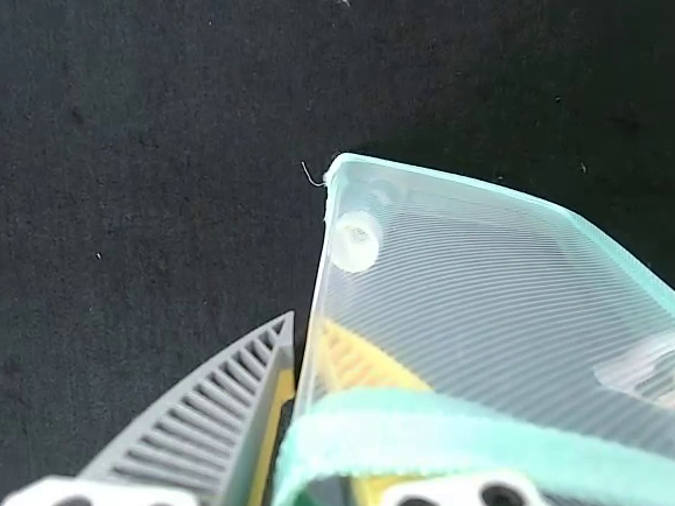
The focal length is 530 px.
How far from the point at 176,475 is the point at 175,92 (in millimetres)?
201

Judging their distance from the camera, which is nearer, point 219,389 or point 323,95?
point 219,389

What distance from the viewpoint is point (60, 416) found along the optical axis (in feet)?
0.882

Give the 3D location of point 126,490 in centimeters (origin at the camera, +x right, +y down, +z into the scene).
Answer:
(-3.1, 3.5, 7.9)

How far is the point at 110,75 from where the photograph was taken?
0.247 m

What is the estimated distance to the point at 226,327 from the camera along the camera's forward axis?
10.37 inches

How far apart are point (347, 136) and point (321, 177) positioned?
0.023 m

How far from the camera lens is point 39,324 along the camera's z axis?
0.263m

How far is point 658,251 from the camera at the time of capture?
26.6 cm

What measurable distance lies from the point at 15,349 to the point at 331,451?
0.764ft

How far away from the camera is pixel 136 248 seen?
0.849 ft

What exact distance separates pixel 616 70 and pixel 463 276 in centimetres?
12.6

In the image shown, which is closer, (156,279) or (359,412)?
(359,412)

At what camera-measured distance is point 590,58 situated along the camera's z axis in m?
0.252

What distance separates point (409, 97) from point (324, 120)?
0.136 feet

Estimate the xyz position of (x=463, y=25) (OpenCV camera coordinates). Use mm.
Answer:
(58, -106, 246)

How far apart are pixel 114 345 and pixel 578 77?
0.851ft

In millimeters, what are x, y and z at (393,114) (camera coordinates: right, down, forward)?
(26, -65, 251)

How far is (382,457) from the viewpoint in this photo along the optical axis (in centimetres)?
9.3

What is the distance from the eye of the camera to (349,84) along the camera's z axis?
248 mm

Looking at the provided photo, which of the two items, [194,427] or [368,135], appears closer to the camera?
[194,427]
